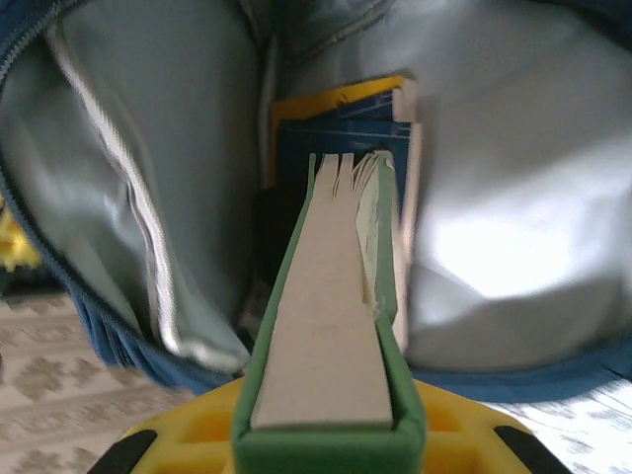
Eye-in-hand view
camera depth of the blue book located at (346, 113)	31 cm
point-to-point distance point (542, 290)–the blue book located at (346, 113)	19 cm
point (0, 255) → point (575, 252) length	30 cm
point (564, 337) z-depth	22 cm
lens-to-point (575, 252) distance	21 cm
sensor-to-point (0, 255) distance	19 cm
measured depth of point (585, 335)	21 cm
